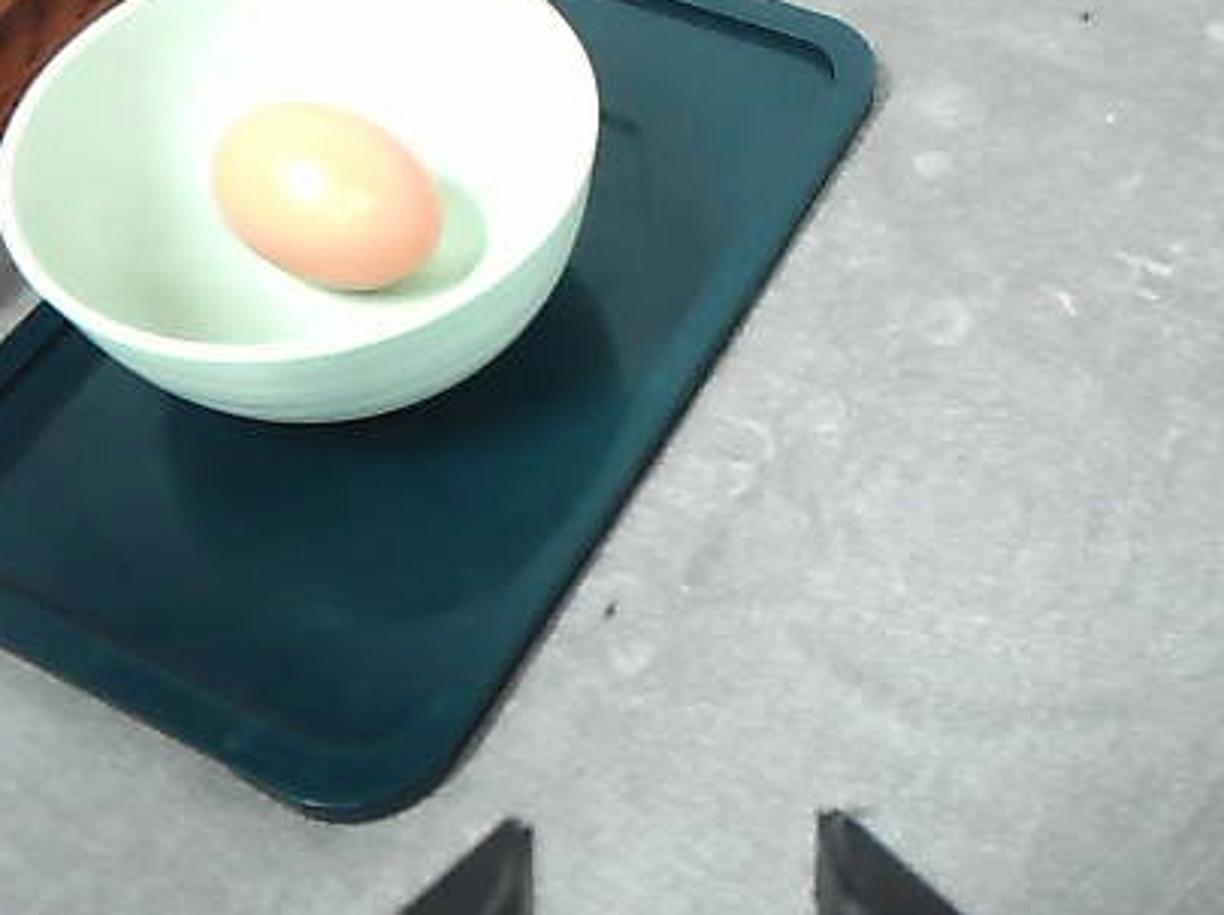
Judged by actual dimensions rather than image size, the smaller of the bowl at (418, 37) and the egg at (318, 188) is the egg.
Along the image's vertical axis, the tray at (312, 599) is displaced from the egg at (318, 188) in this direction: down.
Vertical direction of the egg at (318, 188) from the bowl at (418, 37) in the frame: down
